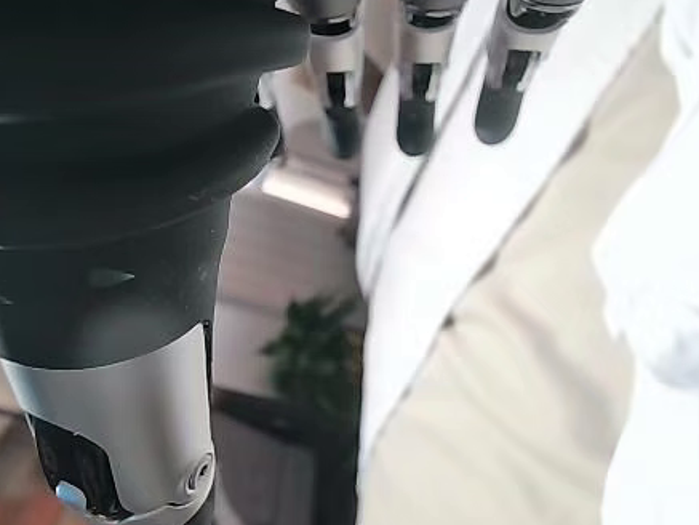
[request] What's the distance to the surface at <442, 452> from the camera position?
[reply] 55.4cm
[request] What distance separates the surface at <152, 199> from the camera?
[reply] 4.9cm
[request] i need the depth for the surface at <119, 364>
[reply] 5.7cm
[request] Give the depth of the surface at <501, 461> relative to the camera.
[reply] 44.0cm
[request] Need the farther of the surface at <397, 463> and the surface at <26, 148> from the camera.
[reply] the surface at <397, 463>
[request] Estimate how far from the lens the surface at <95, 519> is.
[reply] 7.0cm
